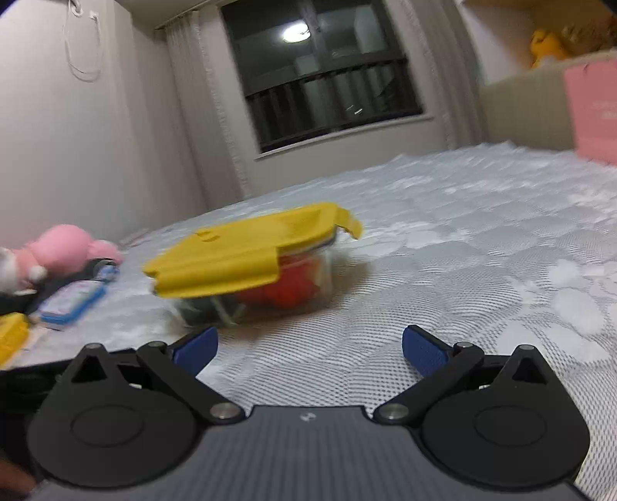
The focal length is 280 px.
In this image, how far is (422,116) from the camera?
1.92m

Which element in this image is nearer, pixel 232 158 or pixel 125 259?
pixel 125 259

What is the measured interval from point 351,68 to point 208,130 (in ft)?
4.14

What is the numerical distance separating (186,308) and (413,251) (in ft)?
0.79

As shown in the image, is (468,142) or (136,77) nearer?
(136,77)

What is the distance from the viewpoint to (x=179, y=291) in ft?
0.71

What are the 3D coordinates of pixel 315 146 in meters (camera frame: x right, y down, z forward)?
(0.055, -0.871, 2.106)

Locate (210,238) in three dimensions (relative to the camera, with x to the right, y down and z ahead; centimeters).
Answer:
(-11.5, -2.4, 32.7)

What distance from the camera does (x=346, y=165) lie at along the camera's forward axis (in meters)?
2.12

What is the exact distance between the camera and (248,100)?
6.738ft

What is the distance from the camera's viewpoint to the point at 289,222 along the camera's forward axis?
31.6cm

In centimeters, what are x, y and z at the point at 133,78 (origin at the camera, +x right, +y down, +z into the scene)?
(-120.7, -124.9, 141.6)

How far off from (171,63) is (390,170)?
220.6cm

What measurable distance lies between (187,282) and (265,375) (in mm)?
98

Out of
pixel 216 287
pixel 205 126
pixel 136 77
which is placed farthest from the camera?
pixel 205 126

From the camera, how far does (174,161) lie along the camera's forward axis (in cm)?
189.1

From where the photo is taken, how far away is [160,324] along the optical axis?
0.953 feet

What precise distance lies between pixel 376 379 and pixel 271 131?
7.564 ft

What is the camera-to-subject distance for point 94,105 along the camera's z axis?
1.10 metres

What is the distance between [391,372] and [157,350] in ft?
0.40

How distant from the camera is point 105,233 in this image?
3.860 ft

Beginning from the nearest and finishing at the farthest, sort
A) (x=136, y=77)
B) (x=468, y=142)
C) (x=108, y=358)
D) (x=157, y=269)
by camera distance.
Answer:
1. (x=108, y=358)
2. (x=157, y=269)
3. (x=136, y=77)
4. (x=468, y=142)

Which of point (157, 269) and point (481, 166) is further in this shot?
point (481, 166)
